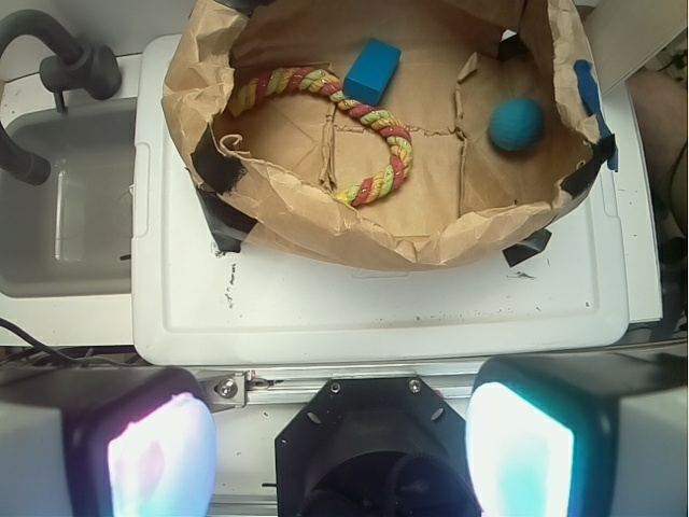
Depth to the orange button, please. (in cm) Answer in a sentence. There isn't an orange button in this view.
Depth to the brown paper bag @ [356, 232], please. (in cm) Answer in a sentence. The brown paper bag @ [356, 232] lies at roughly 16.3 centimeters from the camera.
Camera distance of the spot at [491, 351] (cm)? Answer in a sentence. The image puts the spot at [491, 351] at a depth of 27.4 centimeters.
How far is the blue ball from where the picture was taken (cm)? Answer in a sentence. From the viewpoint of this photo, the blue ball is 25.8 centimeters away.
